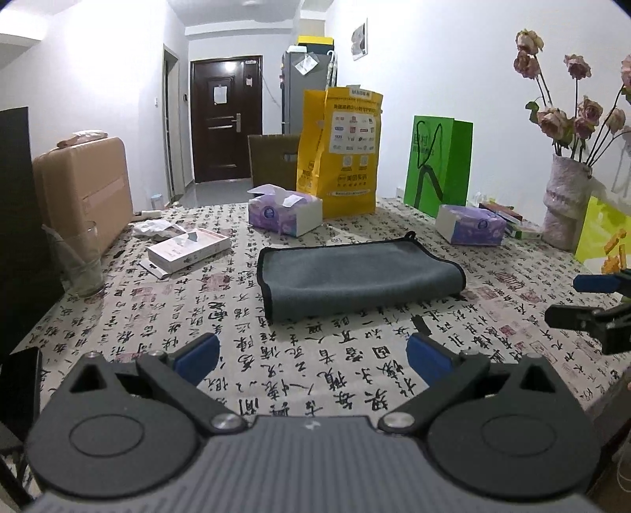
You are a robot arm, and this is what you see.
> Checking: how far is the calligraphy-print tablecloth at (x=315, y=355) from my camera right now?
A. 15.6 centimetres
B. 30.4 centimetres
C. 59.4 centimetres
B
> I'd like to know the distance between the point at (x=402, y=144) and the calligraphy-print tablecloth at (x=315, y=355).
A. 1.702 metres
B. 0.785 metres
A
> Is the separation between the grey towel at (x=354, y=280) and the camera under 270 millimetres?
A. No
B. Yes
A
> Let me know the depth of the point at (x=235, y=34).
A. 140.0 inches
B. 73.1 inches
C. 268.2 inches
A
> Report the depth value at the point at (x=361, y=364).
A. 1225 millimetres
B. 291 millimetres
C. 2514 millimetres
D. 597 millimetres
B
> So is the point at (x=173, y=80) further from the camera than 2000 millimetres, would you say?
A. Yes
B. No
A
